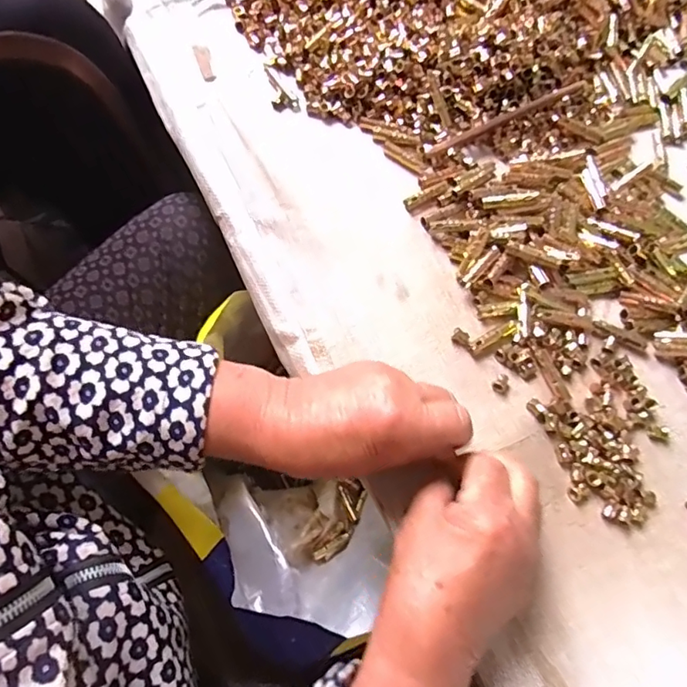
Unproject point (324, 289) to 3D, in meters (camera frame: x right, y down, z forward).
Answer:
(-0.014, -0.039, 0.384)

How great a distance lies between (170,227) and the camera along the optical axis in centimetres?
46.2

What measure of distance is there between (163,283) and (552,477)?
0.34 meters

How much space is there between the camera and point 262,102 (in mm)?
448

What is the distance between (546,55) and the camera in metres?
0.46

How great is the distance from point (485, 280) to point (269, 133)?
213 millimetres

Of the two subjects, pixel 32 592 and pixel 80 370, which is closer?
pixel 32 592

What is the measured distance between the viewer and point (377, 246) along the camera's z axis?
0.41 m

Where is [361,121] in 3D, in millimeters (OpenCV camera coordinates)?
(15, -189, 452)

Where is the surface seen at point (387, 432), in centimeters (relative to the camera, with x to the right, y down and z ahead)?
(2.3, 4.7, 28.2)

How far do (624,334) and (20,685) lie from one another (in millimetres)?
403

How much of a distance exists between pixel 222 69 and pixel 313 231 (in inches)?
7.34

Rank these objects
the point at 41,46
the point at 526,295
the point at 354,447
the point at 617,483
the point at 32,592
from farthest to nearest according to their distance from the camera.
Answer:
the point at 41,46 → the point at 526,295 → the point at 617,483 → the point at 354,447 → the point at 32,592

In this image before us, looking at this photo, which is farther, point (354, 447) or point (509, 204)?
point (509, 204)

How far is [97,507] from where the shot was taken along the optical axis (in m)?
0.36

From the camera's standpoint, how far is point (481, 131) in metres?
0.44

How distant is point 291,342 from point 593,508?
0.23m

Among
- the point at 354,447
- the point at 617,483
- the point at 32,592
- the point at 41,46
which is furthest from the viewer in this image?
the point at 41,46

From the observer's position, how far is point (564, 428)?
358 millimetres

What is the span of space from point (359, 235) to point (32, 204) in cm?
59.4

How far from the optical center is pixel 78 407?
0.28m

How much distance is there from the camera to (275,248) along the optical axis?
39.5 cm

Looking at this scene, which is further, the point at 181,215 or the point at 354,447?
the point at 181,215
